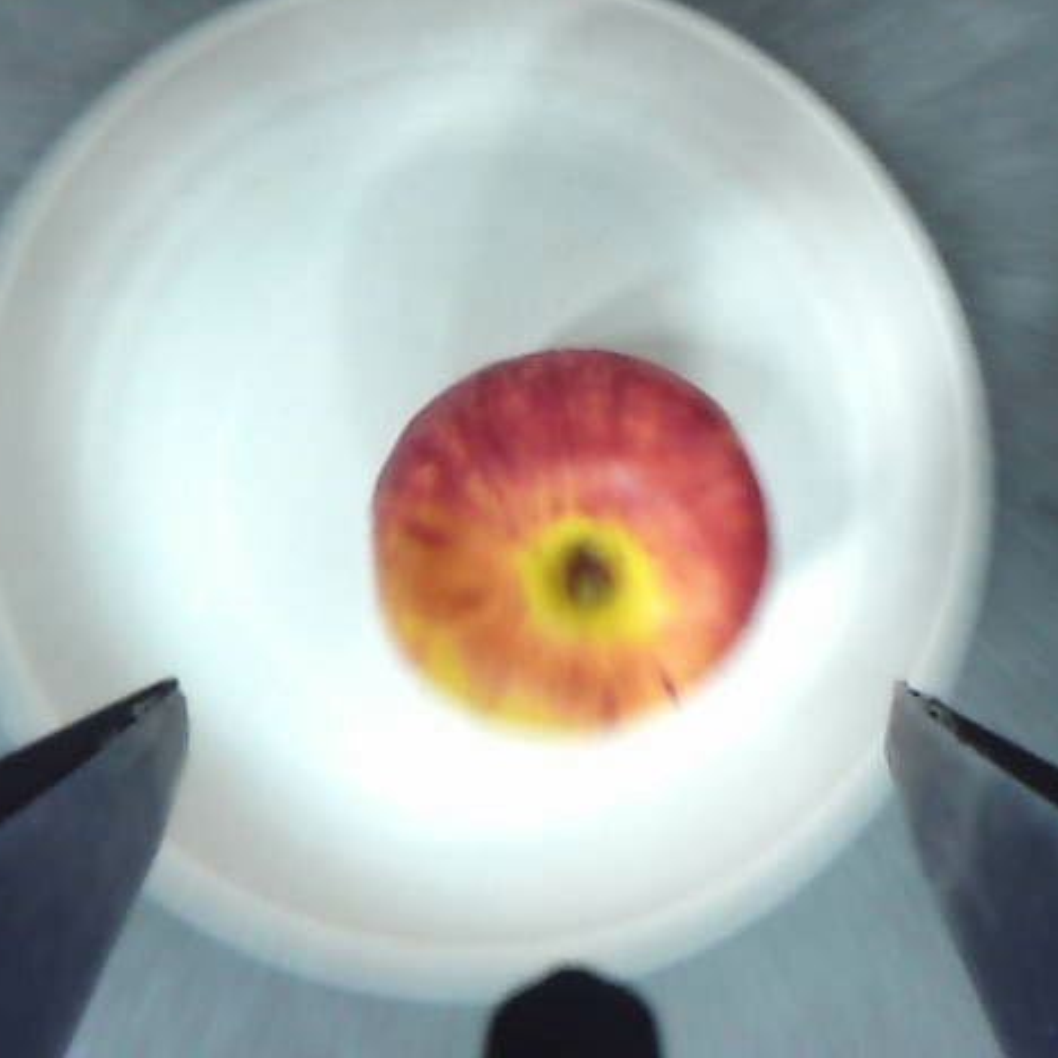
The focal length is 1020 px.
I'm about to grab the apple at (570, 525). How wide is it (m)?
Approx. 0.063 m.
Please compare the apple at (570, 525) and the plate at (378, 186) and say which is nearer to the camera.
The apple.
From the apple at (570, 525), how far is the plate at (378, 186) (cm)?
Approx. 9.6 cm.
